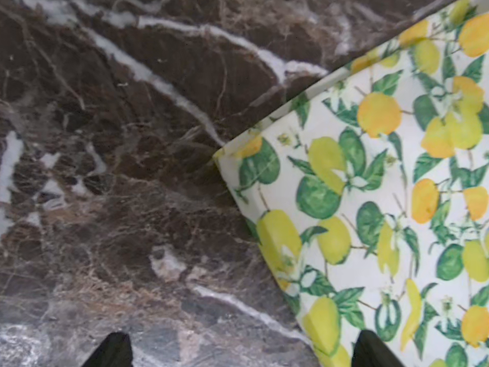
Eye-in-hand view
[request] Along the gripper's pointing direction, would the lemon-print skirt lie beyond a 200 millimetres advance?
A) No B) Yes
[reply] A) No
[request] Does the end effector have to travel left to line up with the lemon-print skirt?
A) Yes B) No
[reply] B) No
